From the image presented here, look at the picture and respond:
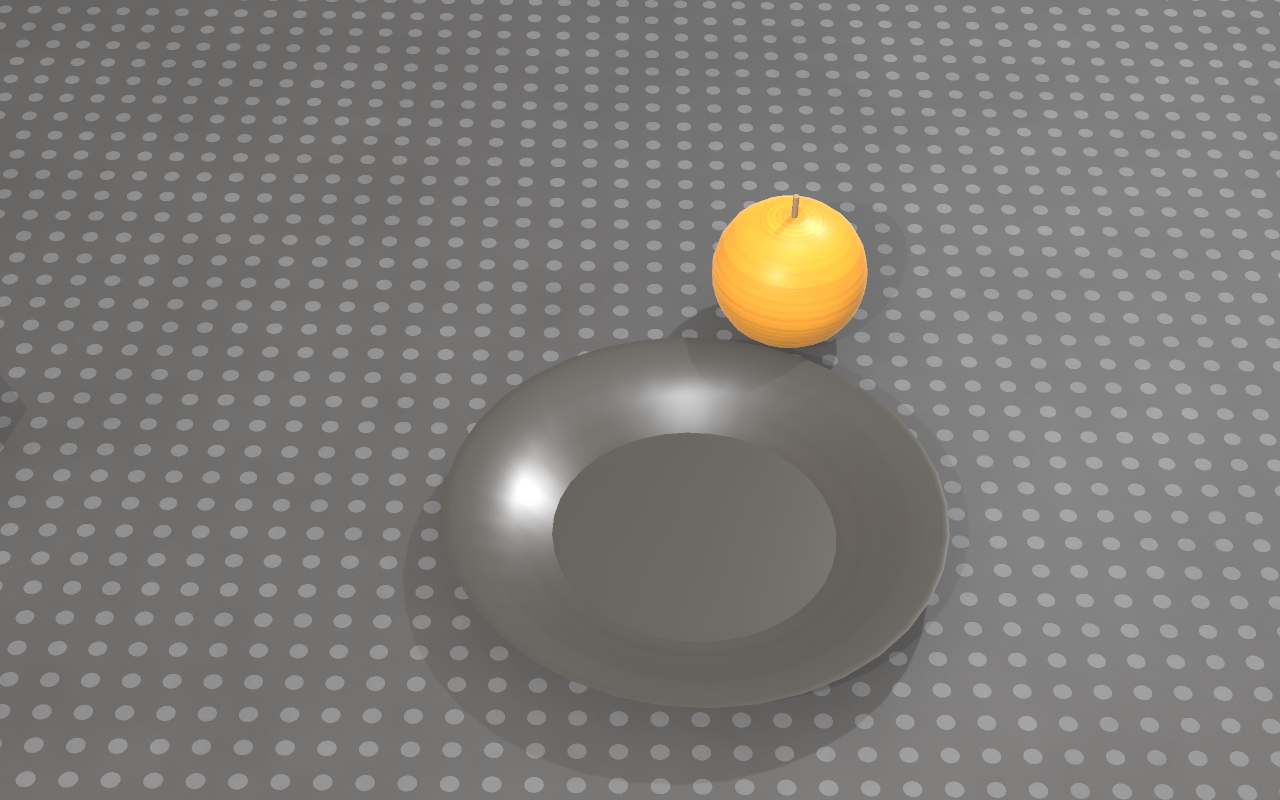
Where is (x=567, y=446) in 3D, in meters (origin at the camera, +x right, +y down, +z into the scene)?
(-0.028, 0.018, 0.850)

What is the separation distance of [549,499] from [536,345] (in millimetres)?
92

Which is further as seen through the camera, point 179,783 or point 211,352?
point 211,352

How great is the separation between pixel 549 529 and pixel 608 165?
8.96 inches

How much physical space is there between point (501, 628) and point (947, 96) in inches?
15.51

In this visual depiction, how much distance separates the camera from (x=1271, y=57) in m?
1.06

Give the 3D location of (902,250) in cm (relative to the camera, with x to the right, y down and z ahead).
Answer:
(11.3, -6.4, 95.2)

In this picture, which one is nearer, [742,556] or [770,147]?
[742,556]

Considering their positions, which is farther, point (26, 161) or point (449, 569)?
point (26, 161)

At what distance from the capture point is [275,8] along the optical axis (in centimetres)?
107.4

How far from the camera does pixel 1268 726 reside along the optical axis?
2.525 ft

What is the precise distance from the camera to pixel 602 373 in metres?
0.87

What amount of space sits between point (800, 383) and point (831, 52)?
0.25m

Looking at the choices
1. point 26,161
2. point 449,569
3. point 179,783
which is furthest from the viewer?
point 26,161

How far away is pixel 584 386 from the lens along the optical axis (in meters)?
0.87

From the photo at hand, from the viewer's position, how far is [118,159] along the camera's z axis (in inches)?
38.81

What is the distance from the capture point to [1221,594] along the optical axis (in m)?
0.81

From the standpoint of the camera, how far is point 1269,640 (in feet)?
2.62

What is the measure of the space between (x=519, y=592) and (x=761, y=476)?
4.44 inches

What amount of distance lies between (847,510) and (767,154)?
0.747 feet

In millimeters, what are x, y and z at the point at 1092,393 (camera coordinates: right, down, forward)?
(182, -3, 890)

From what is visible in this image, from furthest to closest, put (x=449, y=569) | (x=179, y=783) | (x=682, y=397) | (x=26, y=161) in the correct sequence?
(x=26, y=161)
(x=682, y=397)
(x=449, y=569)
(x=179, y=783)

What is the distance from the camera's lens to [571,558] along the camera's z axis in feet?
2.67
